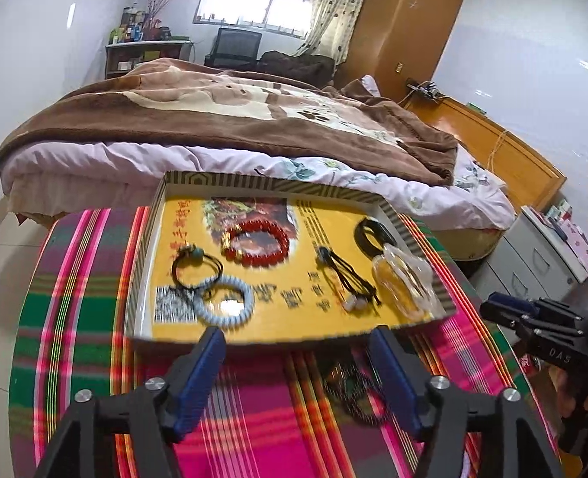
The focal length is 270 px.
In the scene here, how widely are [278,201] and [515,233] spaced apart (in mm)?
1025

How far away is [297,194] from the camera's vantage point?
0.380m

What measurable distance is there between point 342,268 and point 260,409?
0.602 ft

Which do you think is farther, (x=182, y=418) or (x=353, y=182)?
(x=353, y=182)

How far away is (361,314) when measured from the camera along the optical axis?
0.261m

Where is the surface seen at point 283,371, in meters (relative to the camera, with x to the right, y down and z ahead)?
(-0.009, 0.107, 0.198)

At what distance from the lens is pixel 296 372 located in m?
0.200

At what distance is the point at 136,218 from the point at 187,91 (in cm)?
71.4

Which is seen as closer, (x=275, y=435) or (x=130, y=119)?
(x=275, y=435)

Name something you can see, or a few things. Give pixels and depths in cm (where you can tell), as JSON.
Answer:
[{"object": "bed", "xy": [216, 121], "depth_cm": 69.6}, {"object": "small pendant", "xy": [347, 279]}, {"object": "pale blue coiled band", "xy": [226, 301]}, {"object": "black cord bracelet", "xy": [196, 266]}, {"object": "red bead bracelet", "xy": [257, 240]}, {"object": "plaid cloth", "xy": [86, 303], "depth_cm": 18.3}]

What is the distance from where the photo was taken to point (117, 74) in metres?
1.614

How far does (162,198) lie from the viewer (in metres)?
0.296

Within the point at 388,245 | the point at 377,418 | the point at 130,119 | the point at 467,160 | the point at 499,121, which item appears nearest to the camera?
the point at 377,418

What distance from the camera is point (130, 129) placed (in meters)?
0.504

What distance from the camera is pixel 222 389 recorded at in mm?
173

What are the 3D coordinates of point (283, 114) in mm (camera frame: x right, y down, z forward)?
(-42, -475, 933)

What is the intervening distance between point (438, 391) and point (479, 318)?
0.340 meters

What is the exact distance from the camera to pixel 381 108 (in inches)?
60.51
